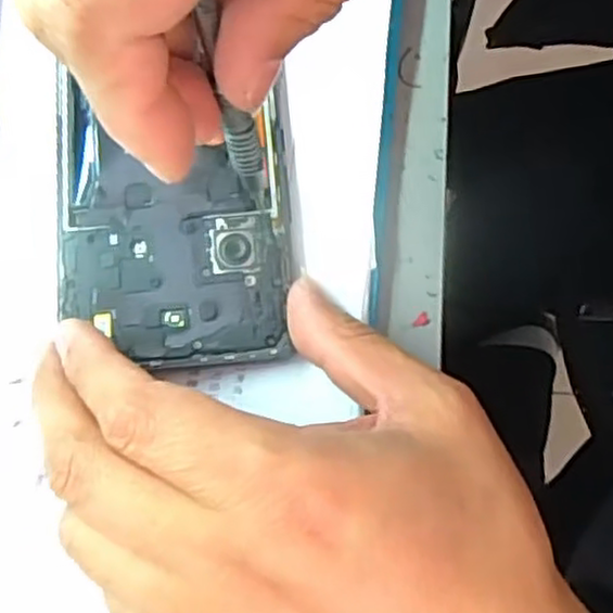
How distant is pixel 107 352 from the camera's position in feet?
0.679

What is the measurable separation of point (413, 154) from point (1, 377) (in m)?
0.152

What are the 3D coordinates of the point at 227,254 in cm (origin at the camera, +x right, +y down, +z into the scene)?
(-2.5, -1.7, 24.2)

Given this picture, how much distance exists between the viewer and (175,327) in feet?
0.787

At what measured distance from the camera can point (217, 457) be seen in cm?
18.6

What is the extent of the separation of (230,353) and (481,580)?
93 mm

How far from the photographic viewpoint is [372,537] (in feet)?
0.606

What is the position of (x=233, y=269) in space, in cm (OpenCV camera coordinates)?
(-2.3, -1.2, 24.2)

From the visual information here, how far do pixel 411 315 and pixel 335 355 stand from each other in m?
0.038

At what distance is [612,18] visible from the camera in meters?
0.402

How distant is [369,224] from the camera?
0.246m

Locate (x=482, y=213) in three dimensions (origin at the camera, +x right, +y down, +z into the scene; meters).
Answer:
(0.139, -0.076, 0.615)

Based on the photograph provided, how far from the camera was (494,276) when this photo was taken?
2.068 ft

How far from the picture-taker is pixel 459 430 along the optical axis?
0.676ft

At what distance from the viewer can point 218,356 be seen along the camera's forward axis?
0.239m
